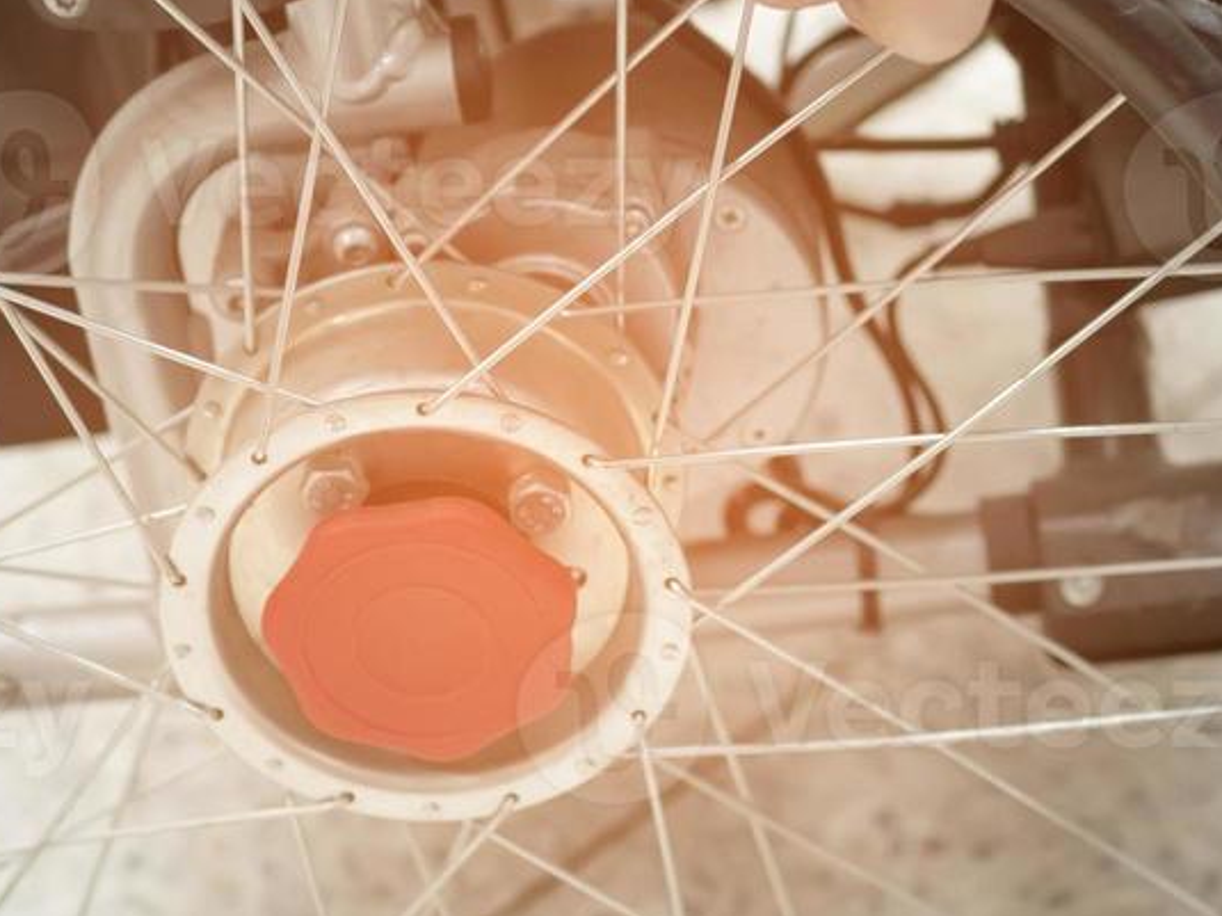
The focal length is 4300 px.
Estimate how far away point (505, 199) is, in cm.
109.6
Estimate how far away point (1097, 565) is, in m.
1.18
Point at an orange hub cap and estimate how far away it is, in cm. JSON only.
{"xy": [421, 627], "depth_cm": 101.3}
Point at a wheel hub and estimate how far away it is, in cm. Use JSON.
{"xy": [432, 556], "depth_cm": 100.9}
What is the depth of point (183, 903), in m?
1.31
